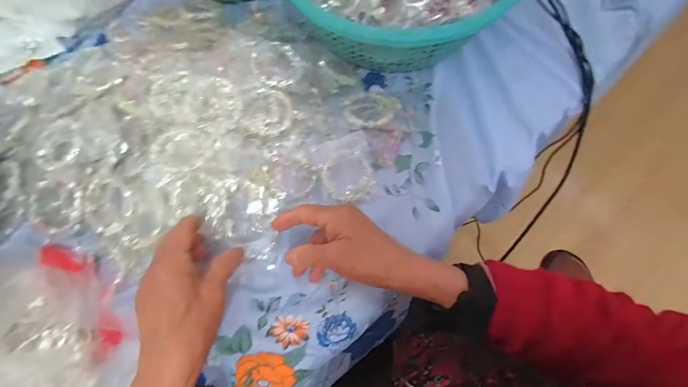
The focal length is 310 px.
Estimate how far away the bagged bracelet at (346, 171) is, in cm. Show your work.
Edges: (344, 135), (344, 203)
Physical size ≈ 7.9 cm
Apparent size = 203 − 135 = 68 px
Depth = focal length × physical size ÷ apparent size = 310 × 7.9 ÷ 68 = 36.0 cm
